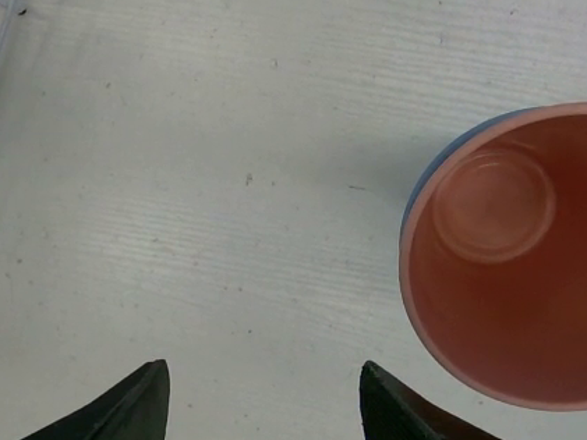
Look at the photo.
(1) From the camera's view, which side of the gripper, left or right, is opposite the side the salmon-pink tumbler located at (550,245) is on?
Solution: left
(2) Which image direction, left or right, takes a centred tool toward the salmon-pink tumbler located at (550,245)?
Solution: right
